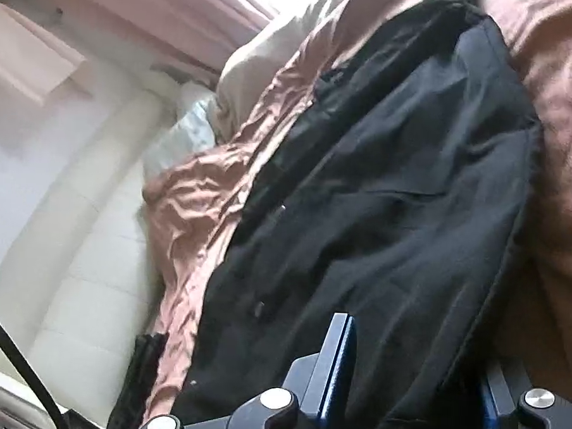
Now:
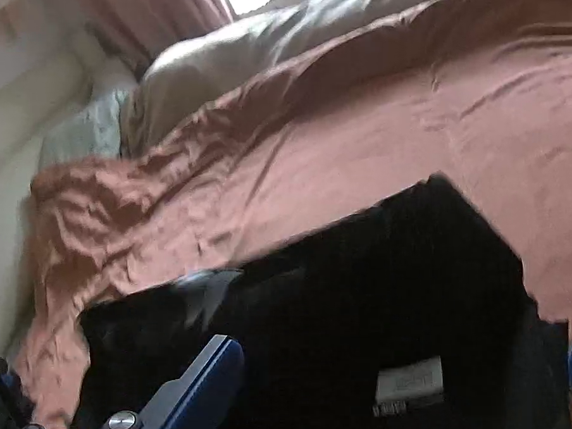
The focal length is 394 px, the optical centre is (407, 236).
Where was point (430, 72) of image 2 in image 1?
out of view
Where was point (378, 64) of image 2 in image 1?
out of view
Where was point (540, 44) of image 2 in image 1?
out of view
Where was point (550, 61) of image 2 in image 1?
out of view
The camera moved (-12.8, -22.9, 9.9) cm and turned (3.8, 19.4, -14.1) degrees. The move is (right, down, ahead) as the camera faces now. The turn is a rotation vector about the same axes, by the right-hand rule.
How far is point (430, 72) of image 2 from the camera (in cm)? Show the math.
Same point in image 1: out of view, so can't triangulate
Estimated depth ~ 69.5 cm
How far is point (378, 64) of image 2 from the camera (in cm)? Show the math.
Same point in image 1: out of view, so can't triangulate
Estimated depth ~ 73.3 cm
